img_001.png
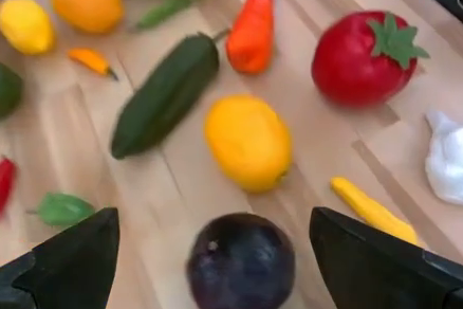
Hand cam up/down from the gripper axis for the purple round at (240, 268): down
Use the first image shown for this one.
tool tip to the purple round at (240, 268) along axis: 47 mm
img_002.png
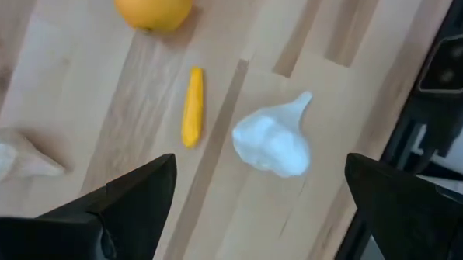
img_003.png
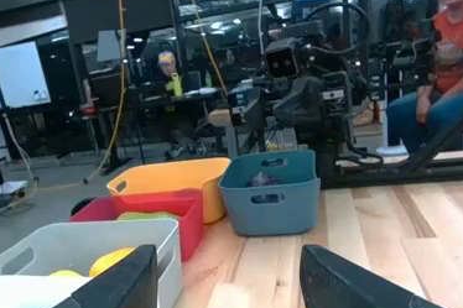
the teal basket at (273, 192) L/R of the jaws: right
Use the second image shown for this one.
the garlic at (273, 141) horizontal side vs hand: right
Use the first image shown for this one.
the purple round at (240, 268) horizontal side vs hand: right
